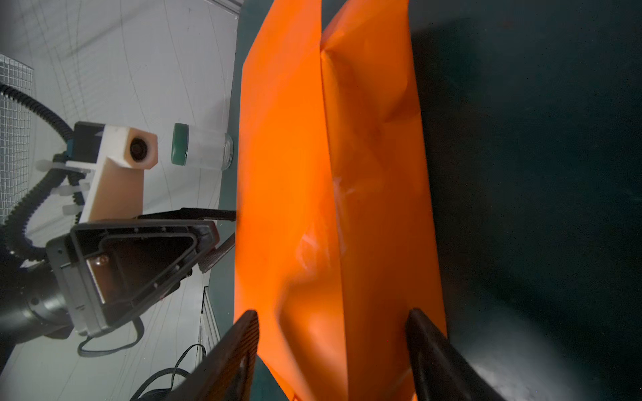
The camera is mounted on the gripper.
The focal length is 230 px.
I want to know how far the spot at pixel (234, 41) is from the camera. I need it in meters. Approximately 0.594m.
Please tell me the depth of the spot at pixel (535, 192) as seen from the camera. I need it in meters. I'd say 0.098m.
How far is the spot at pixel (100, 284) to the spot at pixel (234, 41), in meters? Looks like 0.638m.
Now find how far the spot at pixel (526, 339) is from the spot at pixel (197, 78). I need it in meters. Estimated: 0.706m.
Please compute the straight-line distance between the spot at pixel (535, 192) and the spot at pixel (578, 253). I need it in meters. The distance is about 0.026m.
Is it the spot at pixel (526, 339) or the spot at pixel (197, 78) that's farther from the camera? Farther: the spot at pixel (197, 78)
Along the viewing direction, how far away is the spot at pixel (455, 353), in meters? I'd estimate 0.066m.
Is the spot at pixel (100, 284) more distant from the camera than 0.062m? Yes
